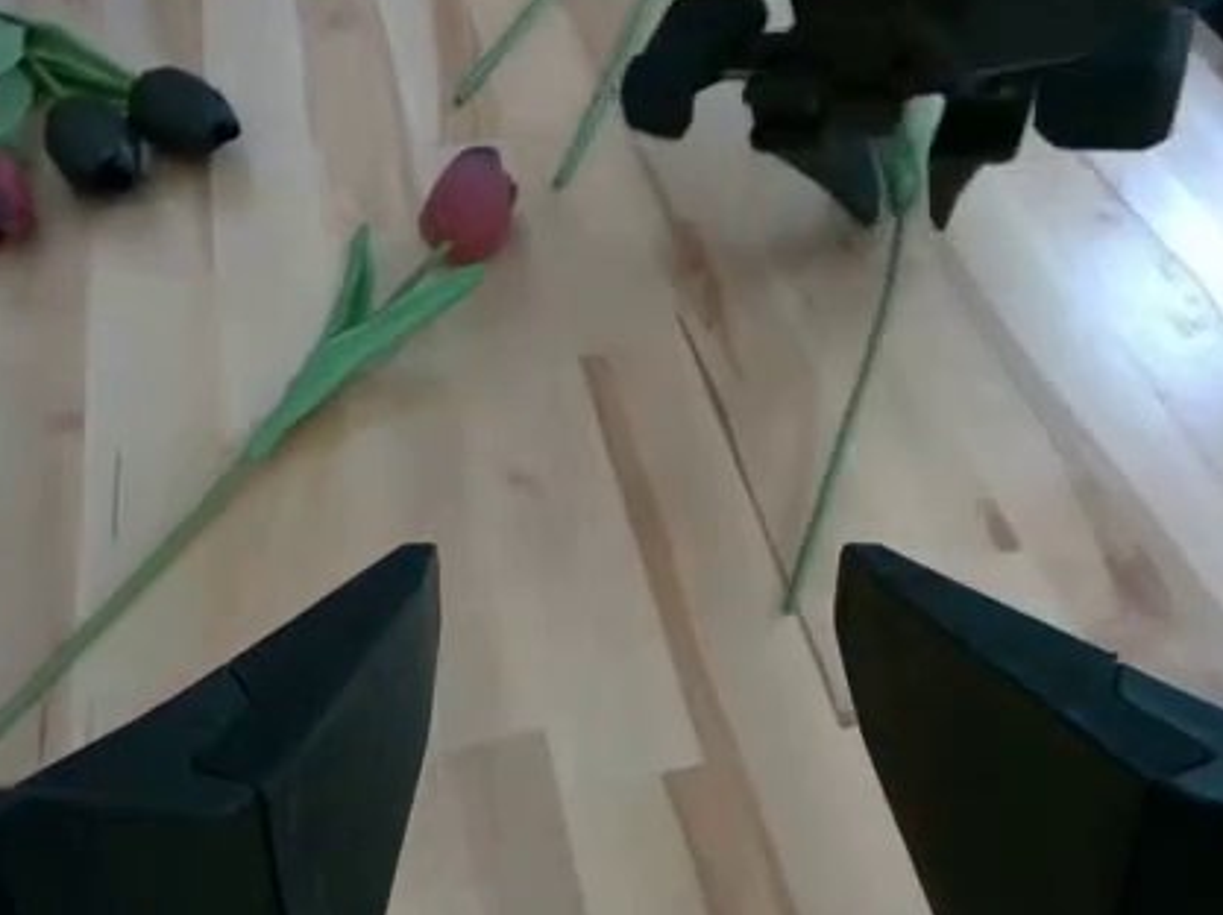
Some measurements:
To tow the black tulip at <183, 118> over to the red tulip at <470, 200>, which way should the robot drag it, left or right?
Right.

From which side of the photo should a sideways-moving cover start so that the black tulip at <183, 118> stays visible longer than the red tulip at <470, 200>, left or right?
Right.

